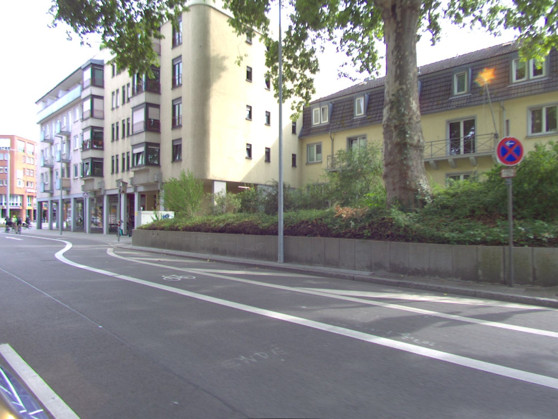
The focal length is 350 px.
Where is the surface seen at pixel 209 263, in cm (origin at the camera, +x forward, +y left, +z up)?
(1208, 240, -181)

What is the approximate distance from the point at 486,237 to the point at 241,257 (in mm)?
7800

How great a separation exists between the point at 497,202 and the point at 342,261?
4.10m

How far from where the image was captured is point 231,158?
23.0 meters

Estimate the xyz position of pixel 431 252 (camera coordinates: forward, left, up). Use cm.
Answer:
(811, -358, -99)

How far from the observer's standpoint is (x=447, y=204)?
954 centimetres

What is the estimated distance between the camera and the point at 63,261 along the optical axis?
40.3 ft

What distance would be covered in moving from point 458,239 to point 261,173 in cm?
1829

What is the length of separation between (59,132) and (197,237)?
30.0 meters

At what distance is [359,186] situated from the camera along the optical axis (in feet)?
49.5

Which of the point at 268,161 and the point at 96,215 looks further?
the point at 96,215

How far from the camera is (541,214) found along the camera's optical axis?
27.1 ft

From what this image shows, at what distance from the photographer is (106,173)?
2993cm

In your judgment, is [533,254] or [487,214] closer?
[533,254]

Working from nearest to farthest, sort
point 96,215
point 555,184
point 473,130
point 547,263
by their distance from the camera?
point 547,263 → point 555,184 → point 473,130 → point 96,215

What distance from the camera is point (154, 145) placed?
78.5ft

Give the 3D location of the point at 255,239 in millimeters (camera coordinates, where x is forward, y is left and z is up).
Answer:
(12092, 818, -1012)

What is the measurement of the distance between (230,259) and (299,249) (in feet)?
9.29

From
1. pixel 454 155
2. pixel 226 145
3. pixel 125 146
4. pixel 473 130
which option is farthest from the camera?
pixel 125 146

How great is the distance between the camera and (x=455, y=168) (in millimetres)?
20777

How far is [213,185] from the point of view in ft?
71.9

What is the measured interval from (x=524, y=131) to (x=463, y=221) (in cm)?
1426

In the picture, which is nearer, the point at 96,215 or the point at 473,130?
the point at 473,130
